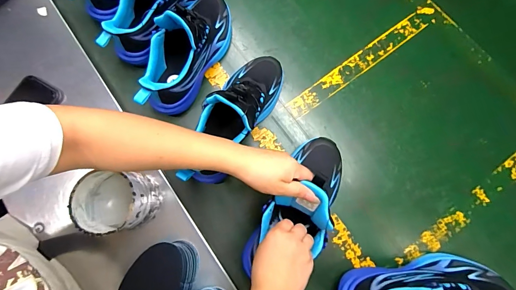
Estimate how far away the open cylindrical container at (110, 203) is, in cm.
42.1
